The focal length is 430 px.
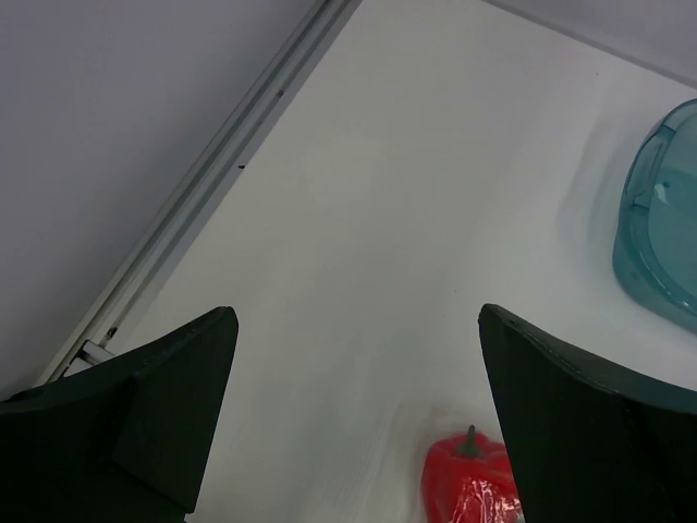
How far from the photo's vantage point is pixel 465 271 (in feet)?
1.471

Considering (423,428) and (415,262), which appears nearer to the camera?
(423,428)

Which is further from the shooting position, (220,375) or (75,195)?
(75,195)

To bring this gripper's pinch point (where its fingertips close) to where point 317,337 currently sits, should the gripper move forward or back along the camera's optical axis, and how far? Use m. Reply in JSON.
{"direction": "forward", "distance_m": 0.271}

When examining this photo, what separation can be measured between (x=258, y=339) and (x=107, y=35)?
28.4cm

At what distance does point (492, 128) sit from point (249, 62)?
30.5 cm

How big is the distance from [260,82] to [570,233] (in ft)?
1.357

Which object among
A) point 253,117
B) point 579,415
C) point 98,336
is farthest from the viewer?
point 253,117

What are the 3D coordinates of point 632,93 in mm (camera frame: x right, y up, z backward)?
(355, 216, -537)

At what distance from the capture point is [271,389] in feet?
1.319

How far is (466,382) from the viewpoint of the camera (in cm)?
41.1

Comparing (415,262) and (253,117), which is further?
(253,117)

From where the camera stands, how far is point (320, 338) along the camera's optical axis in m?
0.420

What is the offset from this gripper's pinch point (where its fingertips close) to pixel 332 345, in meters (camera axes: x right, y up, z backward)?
(-0.022, -0.063, -0.268)

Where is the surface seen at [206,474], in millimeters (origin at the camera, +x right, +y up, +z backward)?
(-132, -189, -376)

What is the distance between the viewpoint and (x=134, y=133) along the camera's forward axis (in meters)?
0.399

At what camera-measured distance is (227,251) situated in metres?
0.446

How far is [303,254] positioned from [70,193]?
0.216 metres

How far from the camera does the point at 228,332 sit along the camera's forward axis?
14.1cm

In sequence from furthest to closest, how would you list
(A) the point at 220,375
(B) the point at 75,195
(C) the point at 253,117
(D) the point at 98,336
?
(C) the point at 253,117
(D) the point at 98,336
(B) the point at 75,195
(A) the point at 220,375

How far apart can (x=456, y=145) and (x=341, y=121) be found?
5.48 inches

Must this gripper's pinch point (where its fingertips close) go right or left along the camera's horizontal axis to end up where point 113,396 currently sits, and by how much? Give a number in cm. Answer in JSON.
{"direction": "left", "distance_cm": 4.5}

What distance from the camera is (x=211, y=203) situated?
46.7 cm

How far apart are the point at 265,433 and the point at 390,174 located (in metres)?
0.299

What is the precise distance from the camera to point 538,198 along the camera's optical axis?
1.576ft

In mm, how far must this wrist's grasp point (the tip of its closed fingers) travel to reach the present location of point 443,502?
244

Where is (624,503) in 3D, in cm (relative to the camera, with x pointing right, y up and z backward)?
(4.6, -4.1, -7.1)
